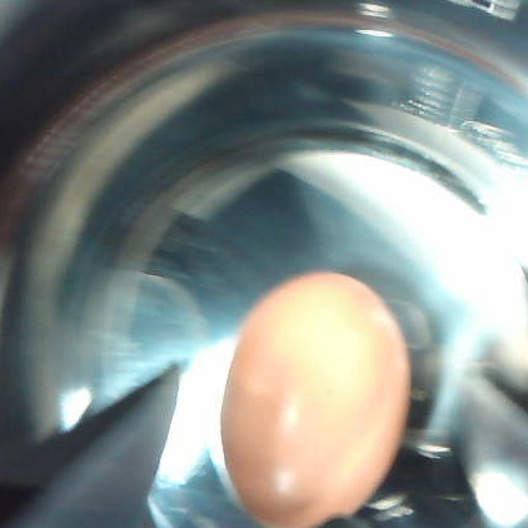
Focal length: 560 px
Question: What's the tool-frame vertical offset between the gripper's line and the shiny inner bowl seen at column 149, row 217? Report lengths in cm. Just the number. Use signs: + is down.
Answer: -2.2

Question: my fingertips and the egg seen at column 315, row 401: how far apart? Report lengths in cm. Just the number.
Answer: 1.8

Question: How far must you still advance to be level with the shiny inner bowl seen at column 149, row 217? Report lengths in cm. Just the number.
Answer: 5.6

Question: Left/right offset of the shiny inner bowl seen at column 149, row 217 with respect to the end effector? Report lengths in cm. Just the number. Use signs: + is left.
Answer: 5.8

